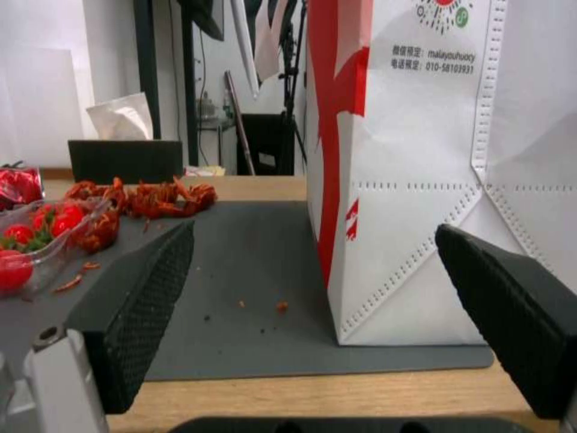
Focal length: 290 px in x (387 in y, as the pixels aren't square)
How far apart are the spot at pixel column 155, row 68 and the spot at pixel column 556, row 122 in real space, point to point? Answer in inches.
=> Approx. 37.4 inches
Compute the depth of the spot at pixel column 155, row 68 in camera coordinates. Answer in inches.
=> Approx. 34.6 inches
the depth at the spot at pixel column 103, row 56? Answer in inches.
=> Approx. 30.3 inches
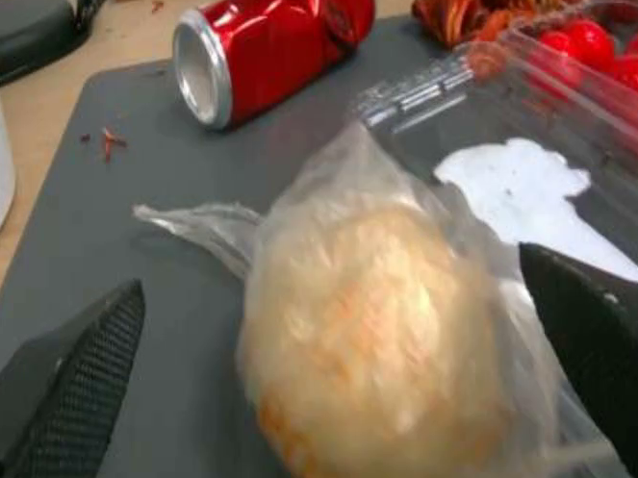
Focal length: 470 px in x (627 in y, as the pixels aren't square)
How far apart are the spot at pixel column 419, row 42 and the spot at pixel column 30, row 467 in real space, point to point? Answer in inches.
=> Approx. 13.5 inches
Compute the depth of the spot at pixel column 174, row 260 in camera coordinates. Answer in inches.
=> Approx. 8.7 inches
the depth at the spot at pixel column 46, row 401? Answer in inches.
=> Approx. 2.9 inches
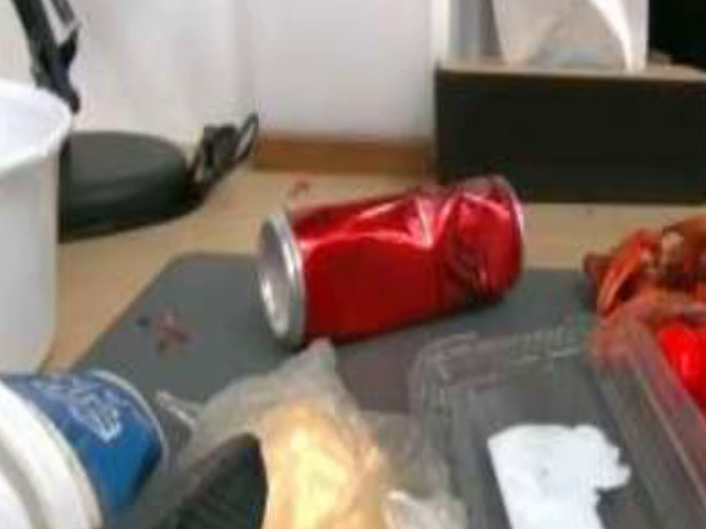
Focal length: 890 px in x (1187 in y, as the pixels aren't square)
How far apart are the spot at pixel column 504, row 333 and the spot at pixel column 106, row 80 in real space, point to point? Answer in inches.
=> Approx. 19.2 inches
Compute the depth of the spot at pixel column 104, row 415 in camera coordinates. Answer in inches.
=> Approx. 11.9 inches
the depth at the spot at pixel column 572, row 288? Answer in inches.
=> Approx. 21.4 inches
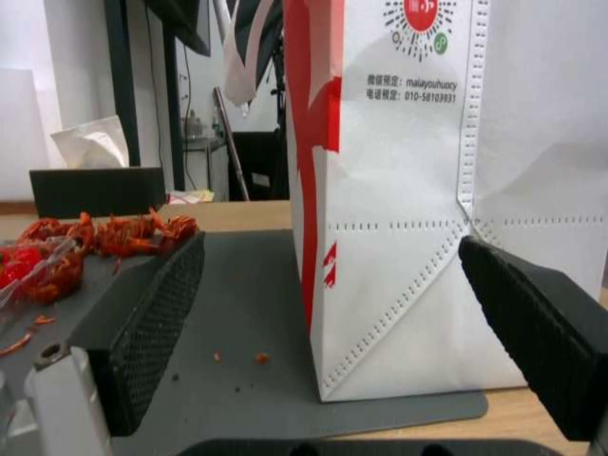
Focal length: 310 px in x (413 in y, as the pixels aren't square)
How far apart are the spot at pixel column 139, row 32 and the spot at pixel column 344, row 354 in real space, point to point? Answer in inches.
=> Approx. 39.4 inches
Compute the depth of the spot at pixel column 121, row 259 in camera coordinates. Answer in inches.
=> Approx. 17.0 inches
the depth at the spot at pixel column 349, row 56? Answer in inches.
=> Approx. 6.3 inches
